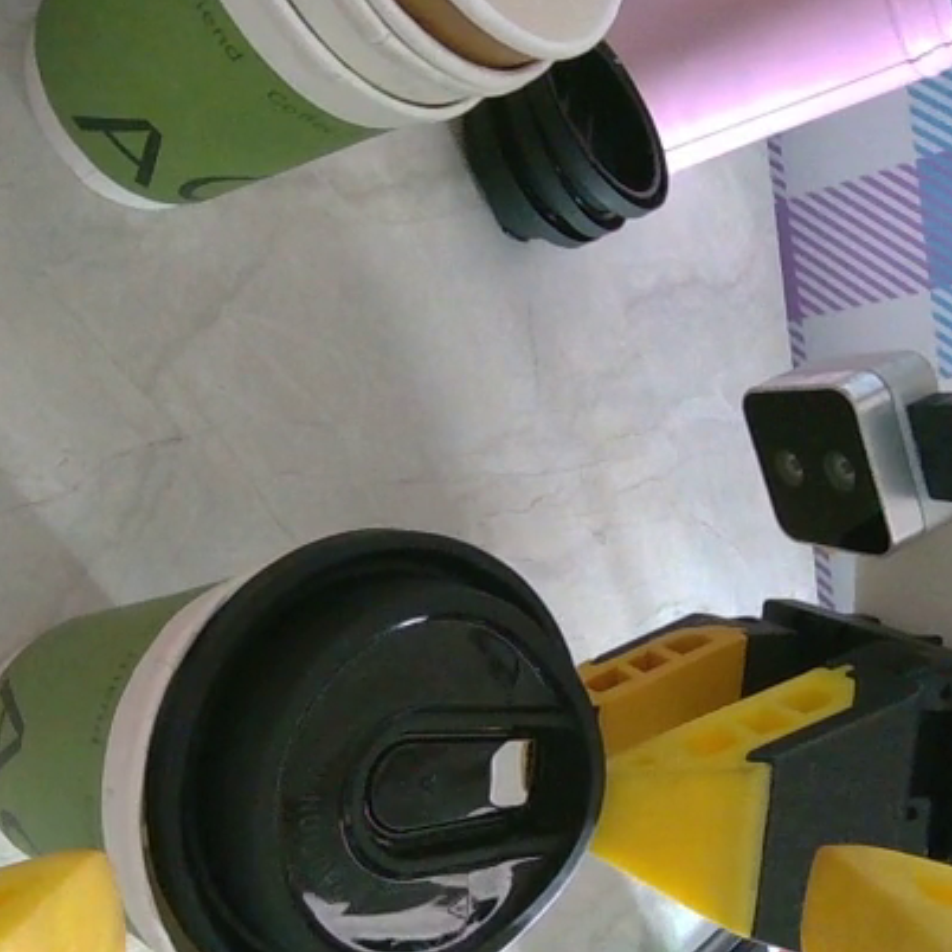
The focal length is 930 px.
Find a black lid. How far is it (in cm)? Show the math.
Location: (368, 723)
Endpoints: (157, 874), (574, 665)
Size in pixels = sqrt((574 - 157)^2 + (874 - 665)^2) = 466 px
True size: about 7.7 cm
Depth = focal length * true size / size in pixels = 930 * 7.7 / 466 = 15.4 cm
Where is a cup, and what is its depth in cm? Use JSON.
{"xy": [178, 88], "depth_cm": 21.0}
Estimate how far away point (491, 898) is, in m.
0.156
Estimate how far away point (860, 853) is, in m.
0.086
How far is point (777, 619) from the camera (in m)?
0.245
